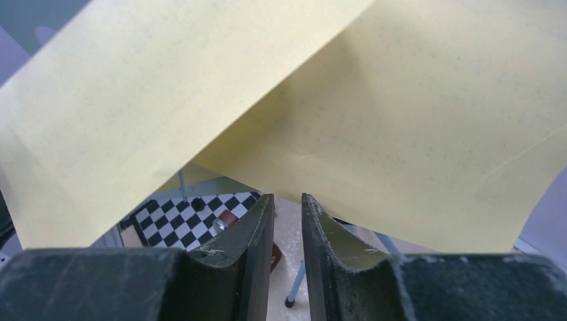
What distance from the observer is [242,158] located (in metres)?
0.158

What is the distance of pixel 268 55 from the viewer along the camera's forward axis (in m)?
0.115

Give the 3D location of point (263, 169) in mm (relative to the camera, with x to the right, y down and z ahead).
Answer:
(-14, 3, 159)

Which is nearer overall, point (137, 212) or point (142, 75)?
point (142, 75)

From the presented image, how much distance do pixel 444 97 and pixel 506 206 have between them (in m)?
0.075

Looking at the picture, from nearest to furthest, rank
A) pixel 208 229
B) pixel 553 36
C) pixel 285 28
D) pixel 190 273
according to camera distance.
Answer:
pixel 190 273, pixel 285 28, pixel 553 36, pixel 208 229

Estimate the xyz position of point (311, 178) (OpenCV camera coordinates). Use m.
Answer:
(0.012, 0.008, 0.158)

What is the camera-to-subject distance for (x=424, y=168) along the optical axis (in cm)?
15.3

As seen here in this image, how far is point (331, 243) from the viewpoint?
8.3cm

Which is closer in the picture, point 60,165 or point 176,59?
point 176,59

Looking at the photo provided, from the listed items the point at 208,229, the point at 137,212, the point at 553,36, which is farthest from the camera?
the point at 137,212

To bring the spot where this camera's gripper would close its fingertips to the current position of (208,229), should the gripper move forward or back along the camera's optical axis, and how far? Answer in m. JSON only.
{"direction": "forward", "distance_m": 0.600}

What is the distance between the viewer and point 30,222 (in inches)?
5.95

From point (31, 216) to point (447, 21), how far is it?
0.757 ft

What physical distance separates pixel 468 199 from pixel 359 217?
0.199 feet

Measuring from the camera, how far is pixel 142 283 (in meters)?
0.032

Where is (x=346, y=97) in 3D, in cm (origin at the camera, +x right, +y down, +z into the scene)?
(2.8, -3.3, 14.3)

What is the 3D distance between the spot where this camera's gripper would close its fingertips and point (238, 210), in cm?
63.4

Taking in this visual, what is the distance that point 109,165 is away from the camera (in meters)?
0.132

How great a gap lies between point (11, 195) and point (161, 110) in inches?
4.27

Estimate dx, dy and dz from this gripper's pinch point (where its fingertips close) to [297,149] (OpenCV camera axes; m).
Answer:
(0.006, -0.034, 0.006)

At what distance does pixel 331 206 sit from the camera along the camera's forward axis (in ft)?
0.526

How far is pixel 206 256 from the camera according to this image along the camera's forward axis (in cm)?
7.1

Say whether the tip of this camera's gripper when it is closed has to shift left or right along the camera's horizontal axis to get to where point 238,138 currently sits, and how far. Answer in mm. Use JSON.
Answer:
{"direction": "left", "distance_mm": 25}

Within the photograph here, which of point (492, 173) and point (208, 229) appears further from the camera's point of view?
point (208, 229)

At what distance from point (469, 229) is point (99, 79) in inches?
8.12

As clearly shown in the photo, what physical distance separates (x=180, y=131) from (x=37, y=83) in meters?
0.090
